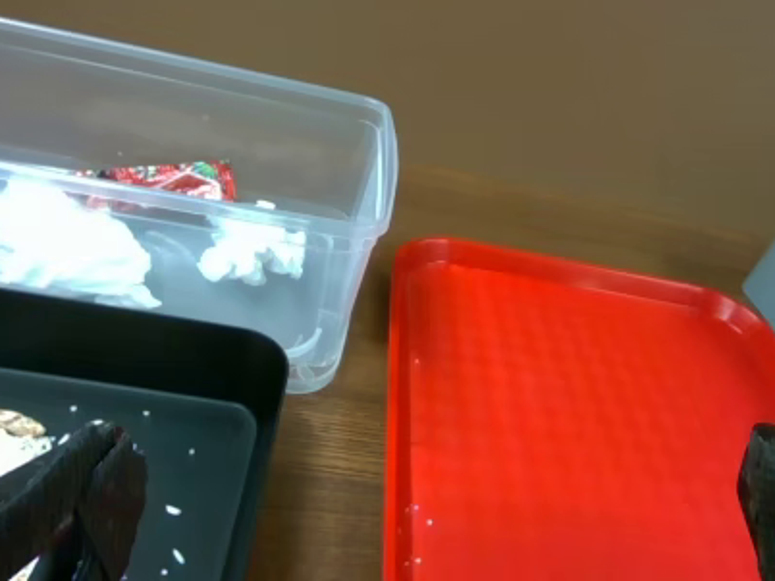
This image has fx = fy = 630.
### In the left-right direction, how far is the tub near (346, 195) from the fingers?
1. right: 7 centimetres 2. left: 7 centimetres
2. left: 7 centimetres

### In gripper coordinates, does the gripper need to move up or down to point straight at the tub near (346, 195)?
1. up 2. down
2. down

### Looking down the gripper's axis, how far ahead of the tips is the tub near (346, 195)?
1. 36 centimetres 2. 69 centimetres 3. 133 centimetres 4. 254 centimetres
1. 36 centimetres

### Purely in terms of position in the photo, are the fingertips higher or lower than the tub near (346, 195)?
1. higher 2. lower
2. lower

